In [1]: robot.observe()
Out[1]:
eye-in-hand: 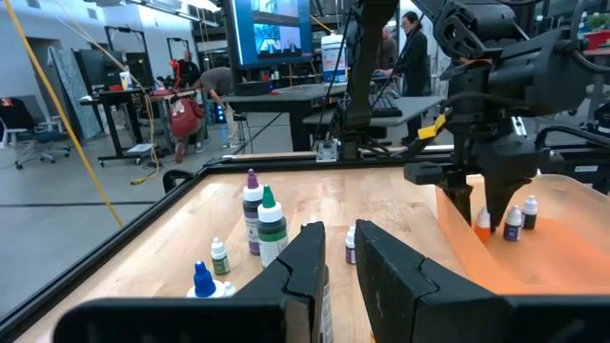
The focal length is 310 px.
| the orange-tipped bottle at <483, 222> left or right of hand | right |
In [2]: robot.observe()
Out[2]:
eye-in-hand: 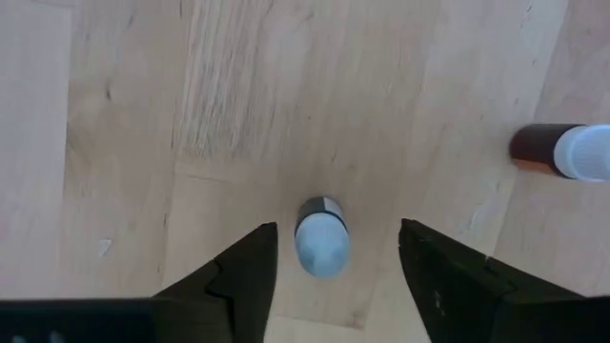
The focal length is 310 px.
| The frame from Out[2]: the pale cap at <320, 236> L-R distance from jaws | 0.6 cm to the left |
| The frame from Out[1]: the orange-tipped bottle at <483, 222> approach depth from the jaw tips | 26.9 cm |
